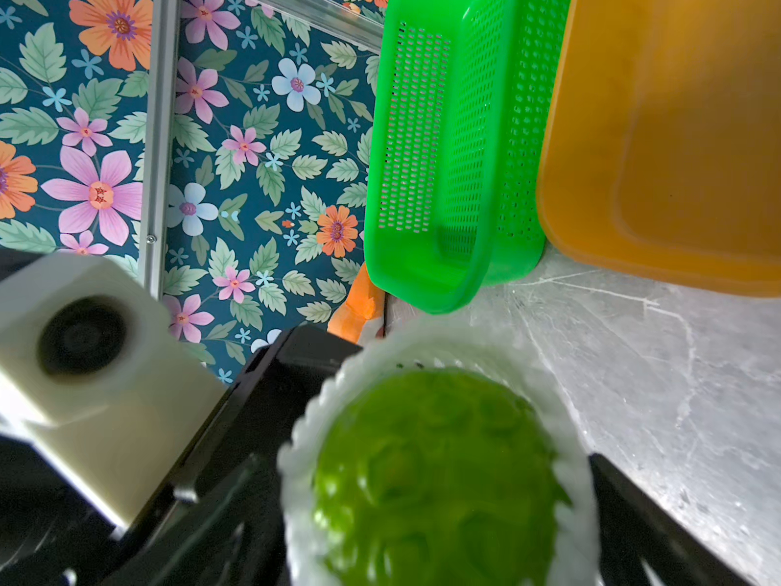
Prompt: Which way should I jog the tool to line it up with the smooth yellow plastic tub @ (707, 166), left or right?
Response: right

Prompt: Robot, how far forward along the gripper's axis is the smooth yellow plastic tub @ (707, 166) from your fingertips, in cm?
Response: 13.8cm

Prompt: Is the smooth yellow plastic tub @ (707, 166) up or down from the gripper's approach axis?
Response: up

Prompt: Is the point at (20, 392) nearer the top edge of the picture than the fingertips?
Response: yes

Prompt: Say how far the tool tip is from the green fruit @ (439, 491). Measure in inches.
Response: 1.3in

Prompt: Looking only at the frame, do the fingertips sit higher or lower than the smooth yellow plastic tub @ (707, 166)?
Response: lower

